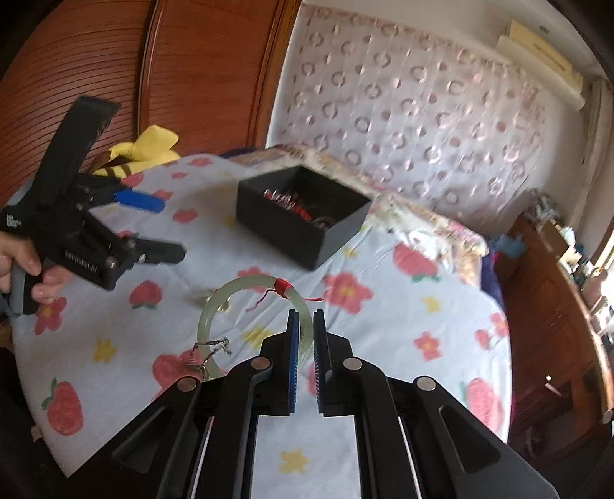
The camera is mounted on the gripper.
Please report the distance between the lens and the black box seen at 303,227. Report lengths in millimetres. 235 mm
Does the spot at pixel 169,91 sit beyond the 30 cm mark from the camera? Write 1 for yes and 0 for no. 1
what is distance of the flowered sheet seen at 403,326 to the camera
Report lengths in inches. 9.0 in
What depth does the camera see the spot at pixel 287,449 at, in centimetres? 12.3 cm
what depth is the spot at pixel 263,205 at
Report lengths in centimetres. 25.4 cm
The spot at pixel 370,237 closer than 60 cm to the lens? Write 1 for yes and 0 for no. 1
